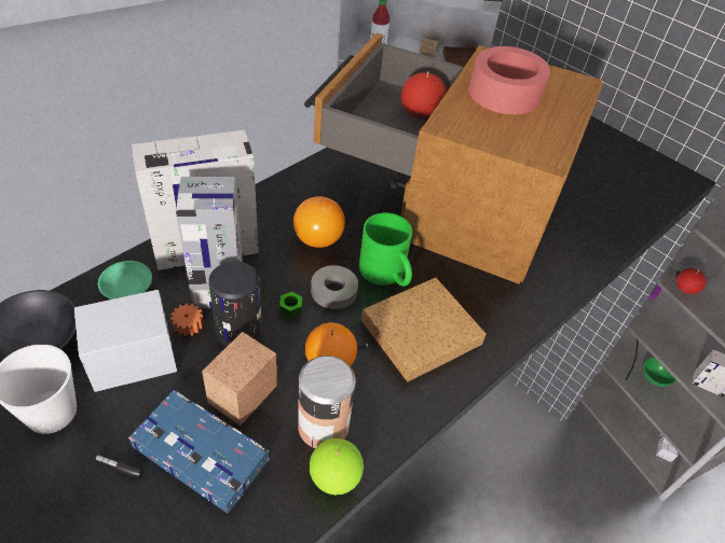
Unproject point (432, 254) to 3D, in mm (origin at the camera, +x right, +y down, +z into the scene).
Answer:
(114, -27, 1057)

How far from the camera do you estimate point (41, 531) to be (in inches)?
28.05

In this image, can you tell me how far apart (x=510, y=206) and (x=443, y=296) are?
0.536ft

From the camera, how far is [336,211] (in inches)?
39.59

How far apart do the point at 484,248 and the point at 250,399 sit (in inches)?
17.20

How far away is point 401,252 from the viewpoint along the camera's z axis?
3.114 feet

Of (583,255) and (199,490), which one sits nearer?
(199,490)

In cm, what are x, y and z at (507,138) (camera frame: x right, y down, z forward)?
(20.5, -18.9, 91.8)

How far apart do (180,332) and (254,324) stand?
11.8cm

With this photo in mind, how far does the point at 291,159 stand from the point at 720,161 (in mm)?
1737

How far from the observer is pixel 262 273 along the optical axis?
1000mm

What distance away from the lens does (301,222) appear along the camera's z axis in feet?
3.278

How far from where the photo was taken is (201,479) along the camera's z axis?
2.434 ft

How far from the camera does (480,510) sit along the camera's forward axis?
173.3cm

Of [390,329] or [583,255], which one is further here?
[583,255]

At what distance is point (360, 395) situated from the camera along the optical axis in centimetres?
86.9

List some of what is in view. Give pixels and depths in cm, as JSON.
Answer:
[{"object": "bowl", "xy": [124, 279], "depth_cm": 96.2}, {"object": "plug", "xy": [122, 467], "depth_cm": 75.8}, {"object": "box", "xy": [124, 340], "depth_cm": 79.0}]

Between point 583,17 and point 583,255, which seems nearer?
point 583,255
